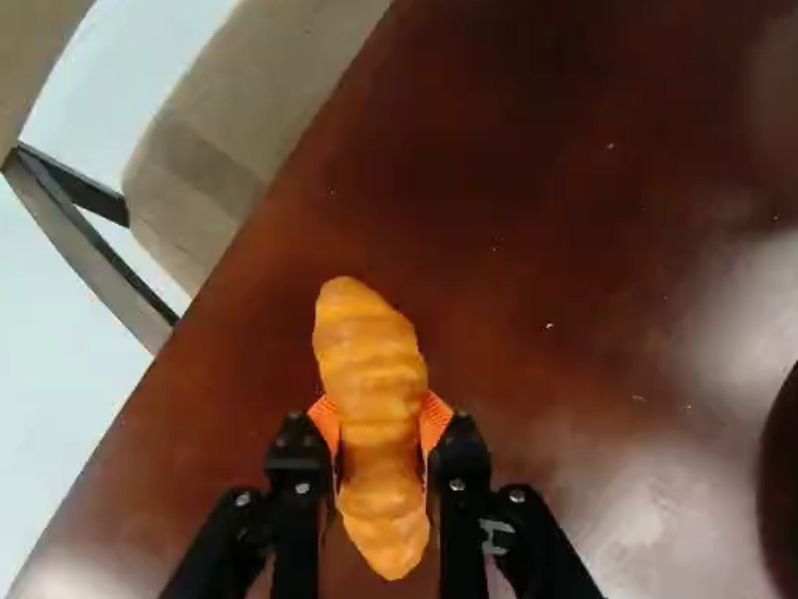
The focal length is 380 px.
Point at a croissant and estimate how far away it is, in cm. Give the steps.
Pixel: (372, 369)
Edges: (358, 281), (401, 576)
Apparent size = sqrt((401 - 358)**2 + (576 - 281)**2) = 298 px
Actual size ~ 13.1 cm
Depth = focal length * actual size / apparent size = 380 * 13.1 / 298 = 16.7 cm
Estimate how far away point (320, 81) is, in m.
0.415
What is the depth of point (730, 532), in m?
0.206
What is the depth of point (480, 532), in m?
0.115
